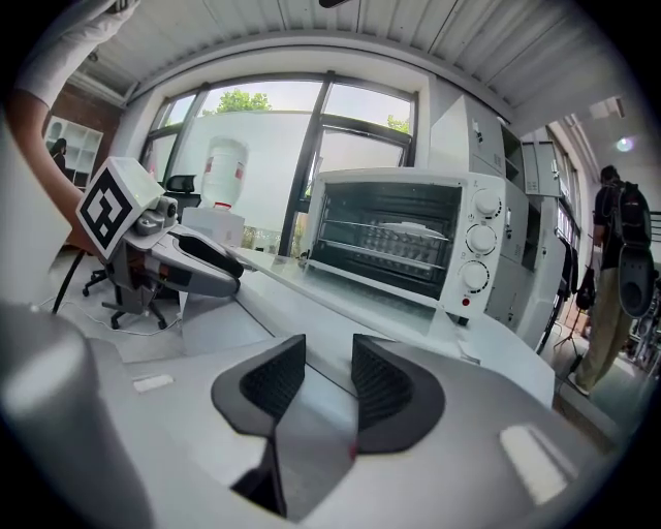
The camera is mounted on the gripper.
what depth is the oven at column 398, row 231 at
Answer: That's 30.6 centimeters.
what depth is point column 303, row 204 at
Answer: That's 124.8 centimeters.
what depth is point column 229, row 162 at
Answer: That's 76.1 centimeters.
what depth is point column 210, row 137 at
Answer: That's 122.6 centimeters.
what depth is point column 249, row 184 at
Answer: That's 129.4 centimeters.
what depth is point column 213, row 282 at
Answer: That's 14.2 centimeters.
